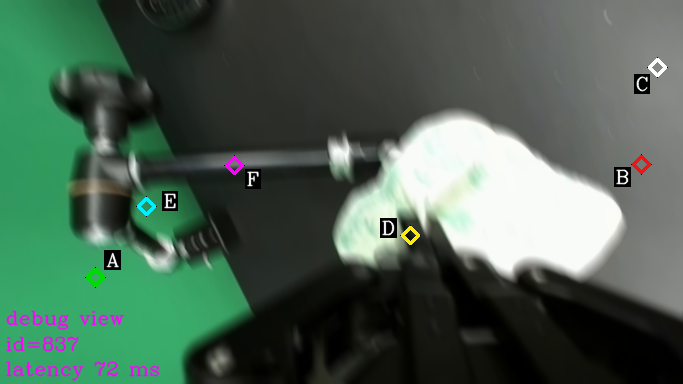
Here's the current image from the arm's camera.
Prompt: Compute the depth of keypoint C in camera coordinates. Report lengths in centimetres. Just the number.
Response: 36.2

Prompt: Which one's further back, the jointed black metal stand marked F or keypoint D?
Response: jointed black metal stand marked F

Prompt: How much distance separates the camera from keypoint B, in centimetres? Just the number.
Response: 38.0

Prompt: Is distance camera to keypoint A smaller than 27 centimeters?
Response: No.

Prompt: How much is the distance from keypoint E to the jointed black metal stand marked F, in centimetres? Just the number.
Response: 26.3

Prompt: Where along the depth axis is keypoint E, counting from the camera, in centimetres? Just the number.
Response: 51.1

